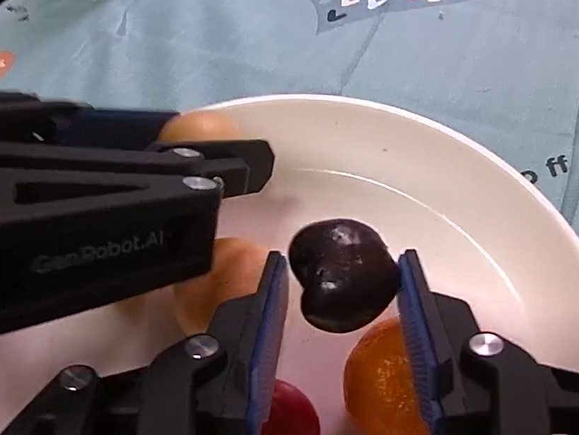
Width-wise, the dark plum comes in at 25 mm.
The distance between the camera and the dark plum comes out to 103 mm.
The picture puts the red fruit at a depth of 114 mm.
